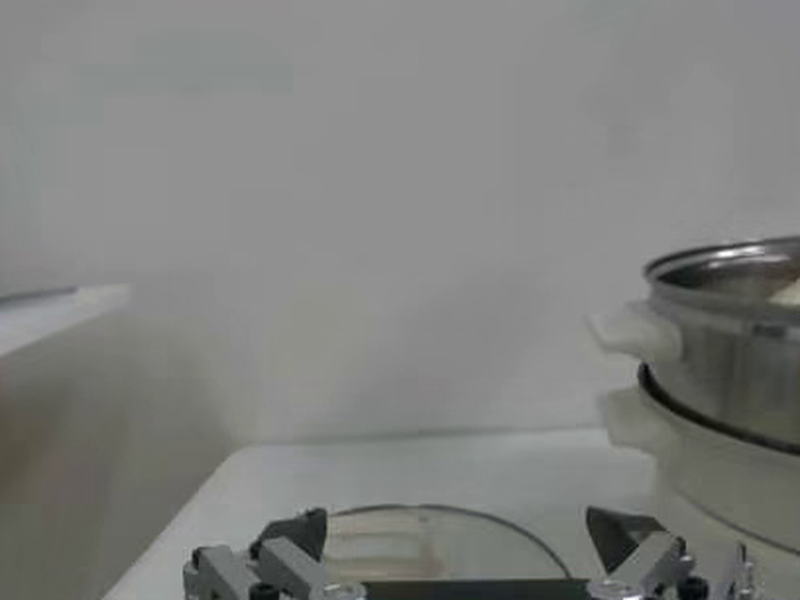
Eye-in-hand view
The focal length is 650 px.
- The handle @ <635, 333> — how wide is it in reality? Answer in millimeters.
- roughly 50 millimeters
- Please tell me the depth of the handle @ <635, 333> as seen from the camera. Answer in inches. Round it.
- roughly 15 inches
